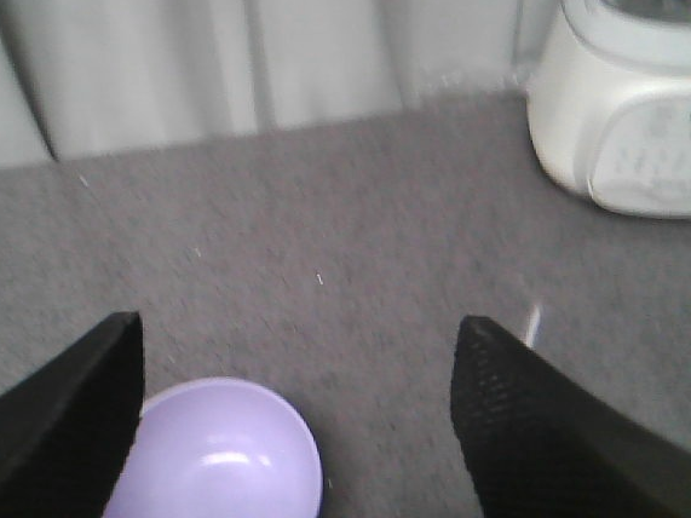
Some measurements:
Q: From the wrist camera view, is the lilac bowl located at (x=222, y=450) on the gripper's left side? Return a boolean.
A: true
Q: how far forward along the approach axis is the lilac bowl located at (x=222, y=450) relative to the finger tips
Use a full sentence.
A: Counting only the direction the gripper points, the lilac bowl located at (x=222, y=450) is ahead of the jaw tips by 22.4 cm.
